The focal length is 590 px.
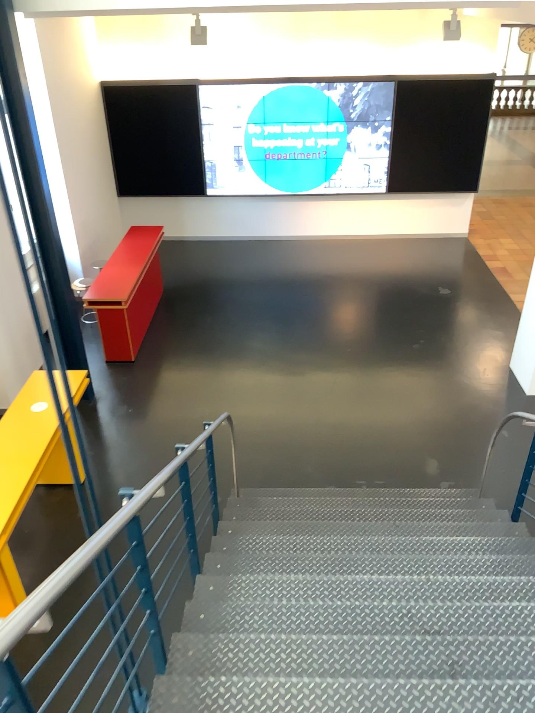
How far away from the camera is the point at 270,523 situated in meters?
4.19

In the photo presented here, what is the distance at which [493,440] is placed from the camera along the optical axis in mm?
4664

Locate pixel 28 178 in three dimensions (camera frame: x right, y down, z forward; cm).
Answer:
(-56, -40, 140)

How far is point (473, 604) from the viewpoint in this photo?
289cm

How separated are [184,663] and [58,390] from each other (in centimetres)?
135

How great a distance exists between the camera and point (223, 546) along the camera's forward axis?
3.74 m

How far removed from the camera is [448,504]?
462 centimetres

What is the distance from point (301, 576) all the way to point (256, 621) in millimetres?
581

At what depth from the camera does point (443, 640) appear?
2.55 m

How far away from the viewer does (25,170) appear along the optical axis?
54.7 inches

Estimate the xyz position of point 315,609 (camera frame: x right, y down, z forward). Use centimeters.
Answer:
(23, 125, 284)

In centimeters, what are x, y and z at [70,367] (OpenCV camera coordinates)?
(-53, 5, 161)

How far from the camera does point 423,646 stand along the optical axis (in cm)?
250

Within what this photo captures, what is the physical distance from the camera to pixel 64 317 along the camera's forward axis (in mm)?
1571
